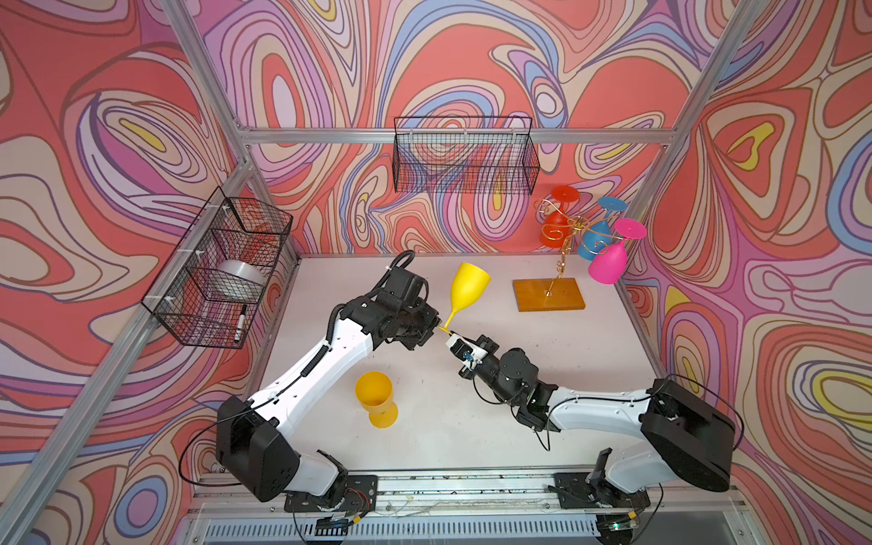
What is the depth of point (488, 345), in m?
0.705
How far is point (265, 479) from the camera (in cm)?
40.9
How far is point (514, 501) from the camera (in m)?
0.738
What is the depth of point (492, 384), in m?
0.682
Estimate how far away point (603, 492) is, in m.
0.648
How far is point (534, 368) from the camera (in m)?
0.611
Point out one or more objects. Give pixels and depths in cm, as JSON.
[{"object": "orange wooden rack base", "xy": [551, 294], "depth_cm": 110.6}, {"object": "aluminium frame rail base", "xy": [492, 506], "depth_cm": 73.9}, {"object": "magenta wine glass", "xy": [601, 270], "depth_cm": 93.5}]
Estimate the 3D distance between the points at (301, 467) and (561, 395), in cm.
45.5
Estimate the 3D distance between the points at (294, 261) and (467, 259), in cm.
65.1
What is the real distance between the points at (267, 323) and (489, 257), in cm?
80.9
